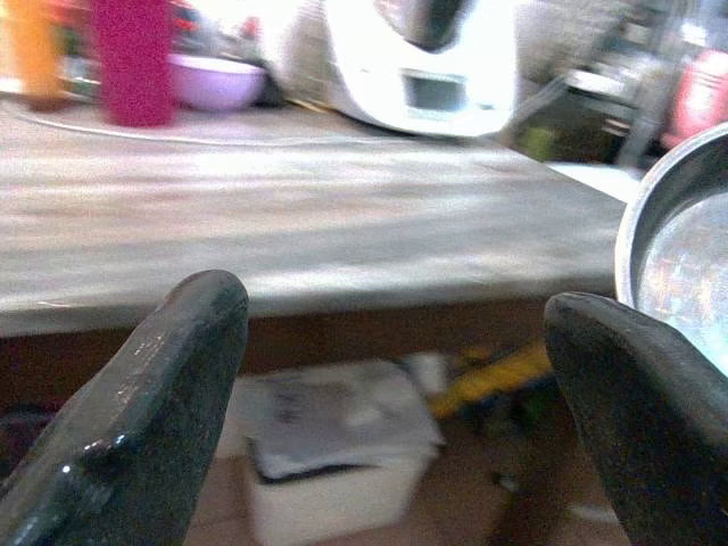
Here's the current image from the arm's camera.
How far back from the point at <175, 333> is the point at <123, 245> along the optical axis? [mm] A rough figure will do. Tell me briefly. 210 mm more distance.
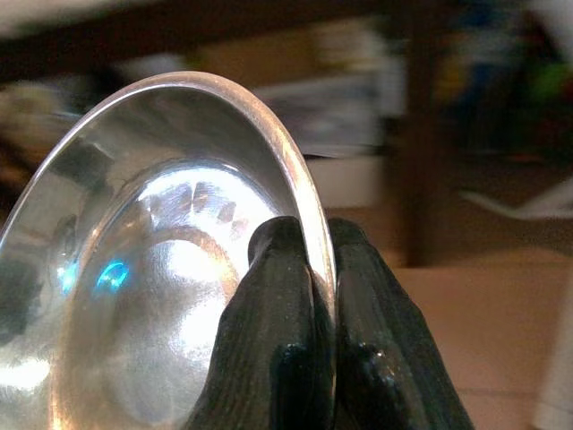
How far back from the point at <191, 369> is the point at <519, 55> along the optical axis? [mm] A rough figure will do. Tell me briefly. 705 mm more distance.
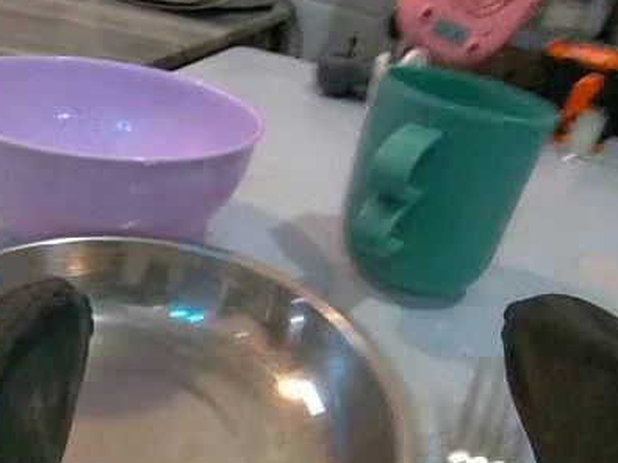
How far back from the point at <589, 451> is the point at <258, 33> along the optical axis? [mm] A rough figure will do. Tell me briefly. 798 mm more distance.
